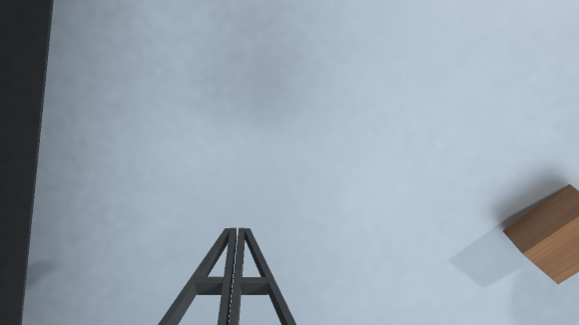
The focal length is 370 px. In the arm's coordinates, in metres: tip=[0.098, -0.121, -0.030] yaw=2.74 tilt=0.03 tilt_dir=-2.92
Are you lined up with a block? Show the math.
Block: pixel (551, 234)
Where the gripper would land: (243, 150)
Gap right in the picture ≈ 0.137 m
Gap up in the picture ≈ -0.037 m
Picture right, in the arm's axes = (cos(yaw), sin(yaw)) = (cos(2.74), sin(2.74)) = (-0.920, 0.391)
Picture up, in the arm's axes = (-sin(yaw), cos(yaw)) = (-0.391, -0.920)
Move = gap right × picture right + gap up × picture up = 0.137 × (-0.920, 0.391) + (-0.037) × (-0.391, -0.920) = (-0.112, 0.088) m
New position = tip + move = (0.098, -0.121) + (-0.112, 0.088) = (-0.014, -0.033) m
Length of the move = √((-0.112)² + 0.088²) = 0.142 m
Lined up (within 0.02 m)? 0.142 ≥ 0.02, so no
